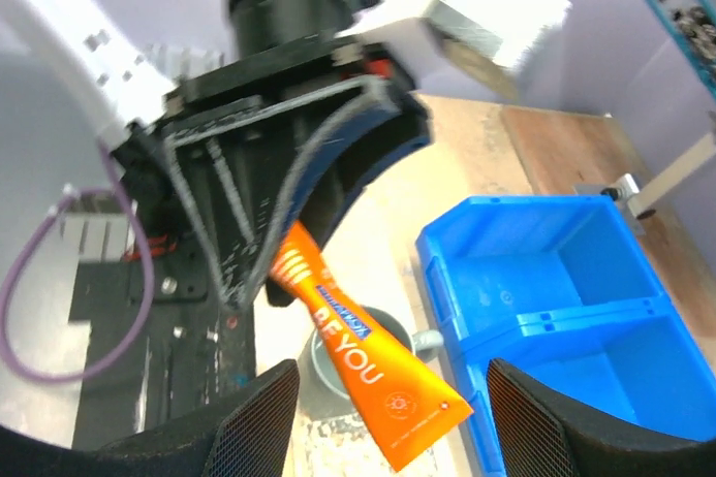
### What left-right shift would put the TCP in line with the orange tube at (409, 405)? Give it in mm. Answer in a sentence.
Lining my fingers up with the orange tube takes a sideways move of 7 mm right.

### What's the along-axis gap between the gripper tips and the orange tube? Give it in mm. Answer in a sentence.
Along the gripper's pointing direction, the orange tube lies ahead of the fingertips by 19 mm.

